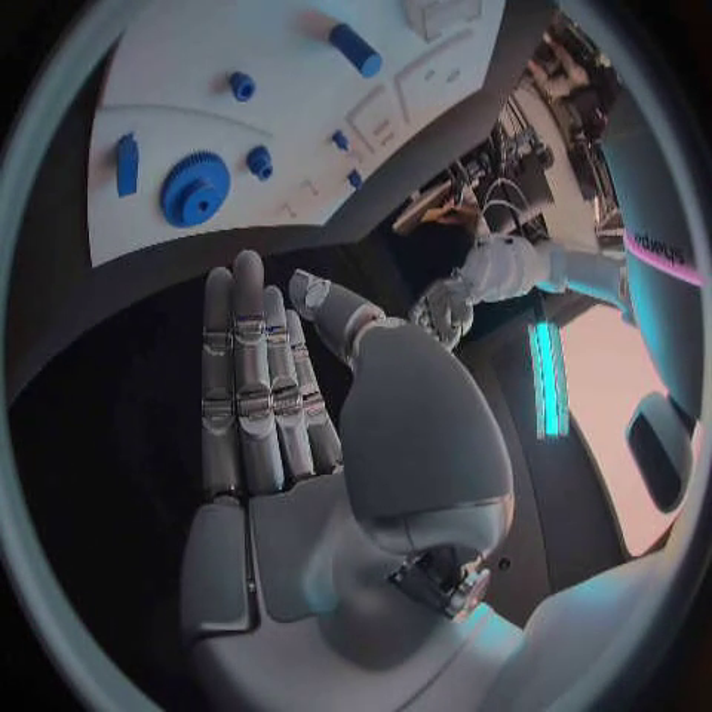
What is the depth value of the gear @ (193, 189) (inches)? about 3.9 in
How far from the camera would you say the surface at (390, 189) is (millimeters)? about 441 mm
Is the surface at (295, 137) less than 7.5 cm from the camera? no
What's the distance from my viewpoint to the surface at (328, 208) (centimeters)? about 33.8 cm
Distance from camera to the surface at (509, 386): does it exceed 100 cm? yes
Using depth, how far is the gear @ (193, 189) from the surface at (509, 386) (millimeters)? about 2527 mm
